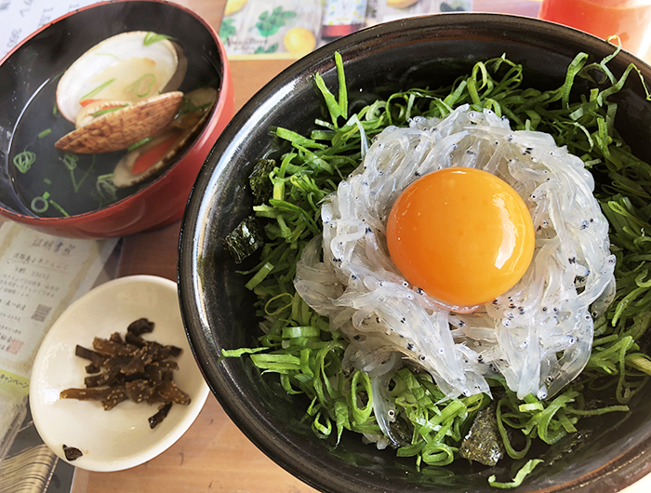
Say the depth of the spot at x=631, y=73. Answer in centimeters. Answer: 18.4 centimeters
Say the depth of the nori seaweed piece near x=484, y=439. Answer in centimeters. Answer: 17.9 centimeters
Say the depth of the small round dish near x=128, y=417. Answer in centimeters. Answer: 22.6 centimeters
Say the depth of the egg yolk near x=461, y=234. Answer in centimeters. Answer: 17.8 centimeters
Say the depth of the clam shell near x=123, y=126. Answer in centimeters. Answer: 24.9 centimeters
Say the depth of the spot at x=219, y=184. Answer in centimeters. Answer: 19.0 centimeters
